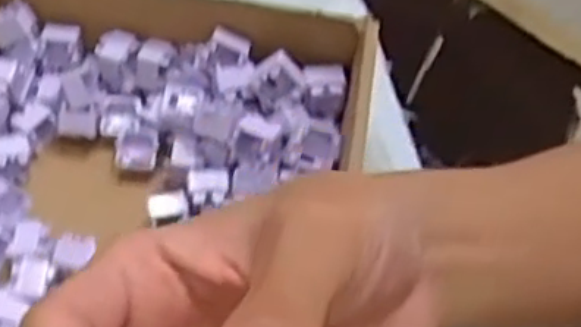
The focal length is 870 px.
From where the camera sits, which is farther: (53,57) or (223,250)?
(53,57)

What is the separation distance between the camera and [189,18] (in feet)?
1.428

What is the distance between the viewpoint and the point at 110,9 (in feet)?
1.437

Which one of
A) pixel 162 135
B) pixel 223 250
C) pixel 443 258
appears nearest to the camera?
pixel 223 250

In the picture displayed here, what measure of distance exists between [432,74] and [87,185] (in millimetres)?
800

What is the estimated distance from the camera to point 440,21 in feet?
3.554

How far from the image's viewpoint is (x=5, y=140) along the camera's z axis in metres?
0.426

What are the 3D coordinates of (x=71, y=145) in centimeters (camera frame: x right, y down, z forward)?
(-11.3, -0.9, 44.2)

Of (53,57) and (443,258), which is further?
(53,57)

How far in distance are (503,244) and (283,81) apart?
6.41 inches

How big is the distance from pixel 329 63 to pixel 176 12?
0.080m

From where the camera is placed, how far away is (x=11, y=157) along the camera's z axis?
41.7 cm

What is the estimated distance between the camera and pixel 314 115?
0.444m

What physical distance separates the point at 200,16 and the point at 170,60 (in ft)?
0.091

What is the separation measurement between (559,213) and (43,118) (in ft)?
0.805

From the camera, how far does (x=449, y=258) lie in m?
0.268

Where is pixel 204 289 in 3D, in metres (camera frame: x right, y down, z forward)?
(-0.021, 0.031, 0.217)

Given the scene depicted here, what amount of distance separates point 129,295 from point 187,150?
0.730ft

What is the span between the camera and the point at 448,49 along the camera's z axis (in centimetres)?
113.7

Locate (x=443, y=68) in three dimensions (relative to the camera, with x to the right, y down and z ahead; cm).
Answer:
(19.1, -12.3, 117.1)

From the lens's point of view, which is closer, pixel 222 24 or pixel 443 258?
pixel 443 258

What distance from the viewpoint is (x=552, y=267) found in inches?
12.13

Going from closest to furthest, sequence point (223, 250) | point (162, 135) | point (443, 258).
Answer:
point (223, 250) < point (443, 258) < point (162, 135)
